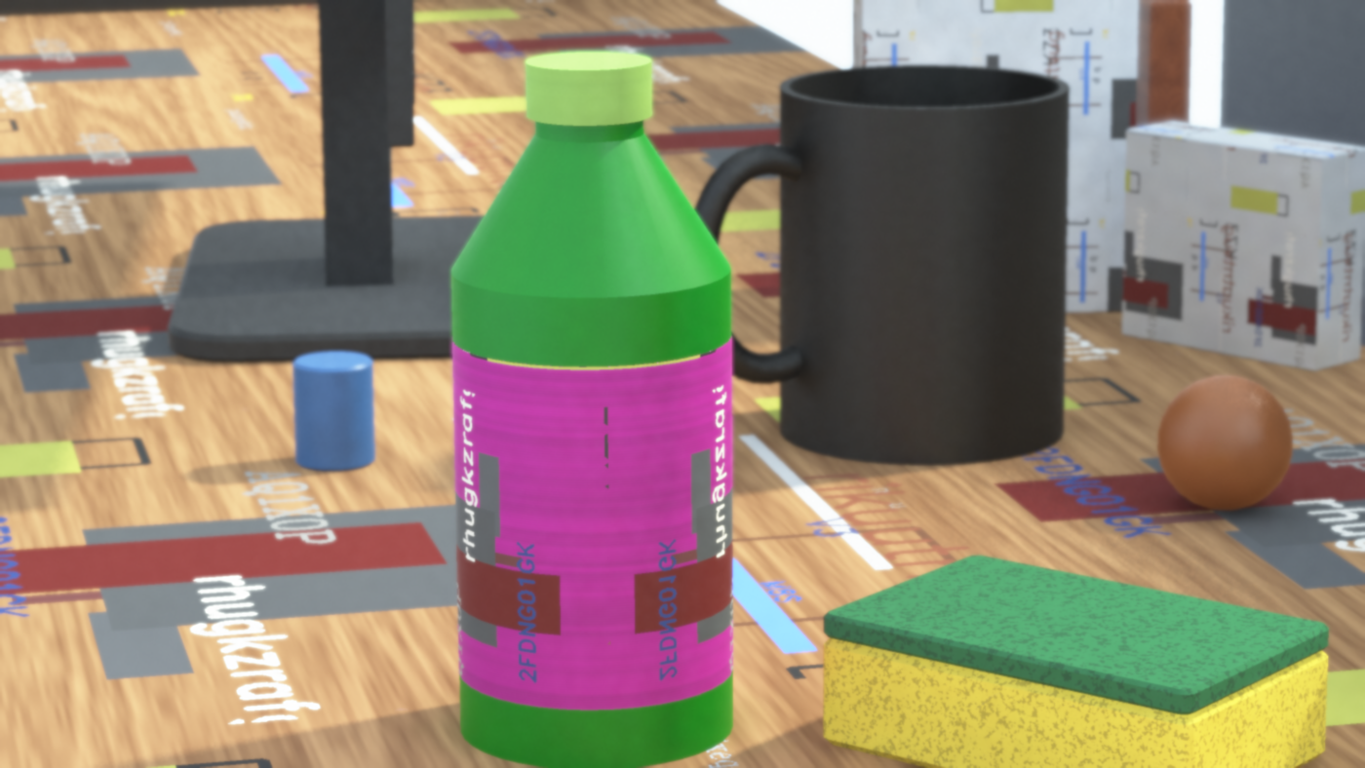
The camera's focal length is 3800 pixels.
how much farther is the surface at (682, 184) compared to the bottle at (593, 442)
Give it in cm. 77.4 centimetres
Distance of the cylinder at (333, 411) relative to the surface at (935, 250)? Give it in cm. 19.1 centimetres
closer to camera: the surface at (935, 250) or the surface at (677, 65)? The surface at (935, 250)
Report the depth value at the mug at (915, 261). Give it in cm. 116.4 centimetres
What is the depth value of the cylinder at (333, 411)? Give it in cm. 117.1 centimetres
Which object lies further away from the lens, the box at (1244, 244) or the surface at (656, 485)? The box at (1244, 244)
How far is the mug at (915, 261) from the bottle at (593, 442)? Give it in cm. 30.0 centimetres
What is the distance between the camera and the surface at (744, 364)? Give it in cm. 118.6 centimetres
